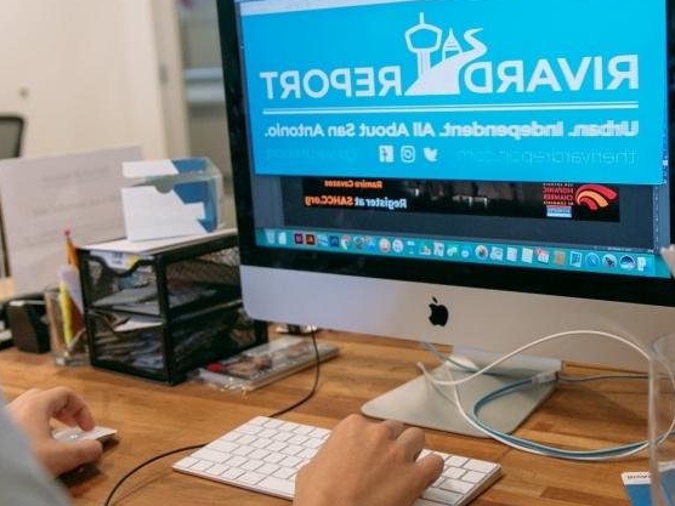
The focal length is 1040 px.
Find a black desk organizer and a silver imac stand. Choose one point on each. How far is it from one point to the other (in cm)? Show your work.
Black desk organizer: pixel (166, 308), depth: about 107.1 cm
Silver imac stand: pixel (444, 409), depth: about 95.9 cm
Difference in the image plane: about 30.1 cm
Depth difference = 107.1 - 95.9 = 11.2 cm
Distance = sqrt(difference in the image plane^2 + depth difference^2) = sqrt(30.1^2 + 11.2^2) = 32.1 cm
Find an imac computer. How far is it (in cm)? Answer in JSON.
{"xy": [469, 141], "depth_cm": 91.2}
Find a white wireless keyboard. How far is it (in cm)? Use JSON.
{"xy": [298, 444], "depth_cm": 88.9}
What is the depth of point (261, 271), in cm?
106.4
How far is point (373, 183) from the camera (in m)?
0.973
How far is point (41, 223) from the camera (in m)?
1.293
